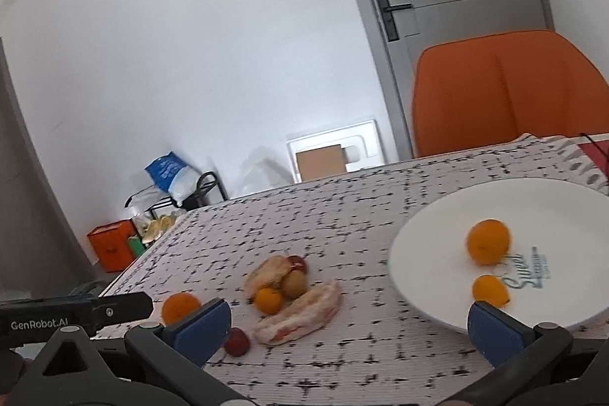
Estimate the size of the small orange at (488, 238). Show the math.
True span ≈ 3.7 cm
Edge pixels: (488, 219), (488, 265)
Apparent span = 265 − 219 = 46 px
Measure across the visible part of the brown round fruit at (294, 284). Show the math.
True span ≈ 2.8 cm
Edge pixels: (284, 295), (305, 274)
Apparent span = √((305 − 284)² + (295 − 274)²) = 30 px
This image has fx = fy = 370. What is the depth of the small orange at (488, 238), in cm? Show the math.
Depth = focal length × true span / apparent span = 370 × 3.7 / 46 = 29.8 cm
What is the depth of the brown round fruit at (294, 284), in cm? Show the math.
Depth = focal length × true span / apparent span = 370 × 2.8 / 30 = 34.5 cm
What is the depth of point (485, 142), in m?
0.74
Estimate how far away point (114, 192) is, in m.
2.20
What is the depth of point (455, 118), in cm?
72.2
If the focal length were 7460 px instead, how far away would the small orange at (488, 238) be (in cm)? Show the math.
Depth = focal length × true span / apparent span = 7460 × 3.7 / 46 = 600.0 cm
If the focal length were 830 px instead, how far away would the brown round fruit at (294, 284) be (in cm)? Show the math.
Depth = focal length × true span / apparent span = 830 × 2.8 / 30 = 77.5 cm
